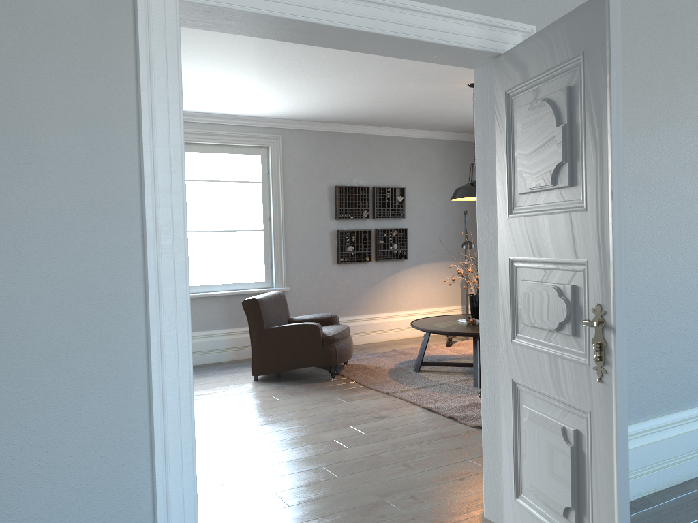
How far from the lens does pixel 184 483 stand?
6.24 ft

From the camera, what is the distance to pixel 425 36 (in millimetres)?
2340

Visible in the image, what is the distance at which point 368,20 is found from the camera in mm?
2214

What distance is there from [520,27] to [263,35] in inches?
43.3

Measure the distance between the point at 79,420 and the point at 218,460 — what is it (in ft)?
6.67

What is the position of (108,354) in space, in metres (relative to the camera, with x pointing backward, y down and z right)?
(-1.81, 0.29, -0.72)

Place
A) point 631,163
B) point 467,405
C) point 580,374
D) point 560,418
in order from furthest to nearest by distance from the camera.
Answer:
point 467,405, point 631,163, point 560,418, point 580,374

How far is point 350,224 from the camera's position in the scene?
7555 mm

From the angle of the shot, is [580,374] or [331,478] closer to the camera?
[580,374]

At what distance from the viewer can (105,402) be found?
70.9 inches

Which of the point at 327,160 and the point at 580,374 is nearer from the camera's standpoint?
the point at 580,374

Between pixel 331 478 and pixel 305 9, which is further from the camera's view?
pixel 331 478

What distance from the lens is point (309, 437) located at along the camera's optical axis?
4.03 m

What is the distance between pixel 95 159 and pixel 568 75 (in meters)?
1.59

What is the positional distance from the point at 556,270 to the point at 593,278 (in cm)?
23

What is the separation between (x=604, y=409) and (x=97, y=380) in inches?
62.6

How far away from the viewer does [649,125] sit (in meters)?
3.04

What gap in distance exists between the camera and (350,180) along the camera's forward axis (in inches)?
297

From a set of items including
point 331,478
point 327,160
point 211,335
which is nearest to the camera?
point 331,478

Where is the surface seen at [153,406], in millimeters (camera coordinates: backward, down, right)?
(-1831, 453, -594)

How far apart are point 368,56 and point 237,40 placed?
1041mm

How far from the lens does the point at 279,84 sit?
18.0 feet

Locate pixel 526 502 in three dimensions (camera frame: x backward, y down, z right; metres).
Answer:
(-2.48, 1.01, 0.73)
